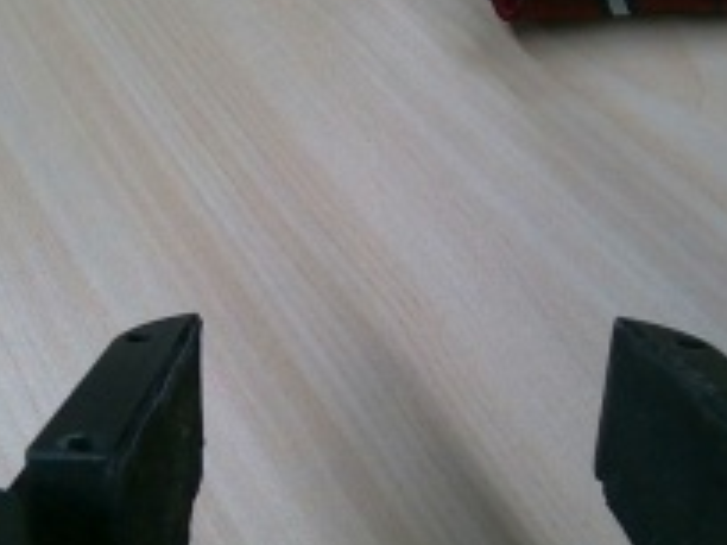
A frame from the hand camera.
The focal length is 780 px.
> From where the camera sits, does the point at (639, 37) lie nearer than the point at (607, 457)?
A: No
B: Yes
A
> Tell me the distance between the camera and the point at (725, 119).
A: 9cm
B: 17cm
B
> Distance between the point at (26, 37) and the point at (607, 457) please
A: 45cm
B: 18cm
C: 28cm
B
> What's the as-the-crow-flies distance from the point at (504, 229) to the point at (493, 55)?
A: 2cm
B: 4cm
C: 1cm
B
> Out of the point at (26, 37) and the point at (504, 229), which is closer in?
A: the point at (504, 229)
B: the point at (26, 37)
A
